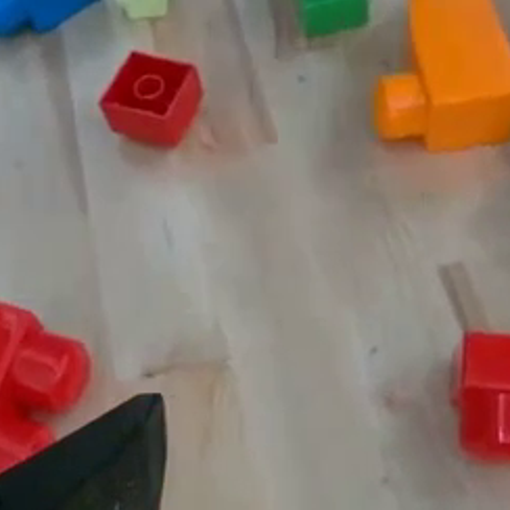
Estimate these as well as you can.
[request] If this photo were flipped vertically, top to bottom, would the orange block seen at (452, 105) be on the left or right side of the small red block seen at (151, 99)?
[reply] right
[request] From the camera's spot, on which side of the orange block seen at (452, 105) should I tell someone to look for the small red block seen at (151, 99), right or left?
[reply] left
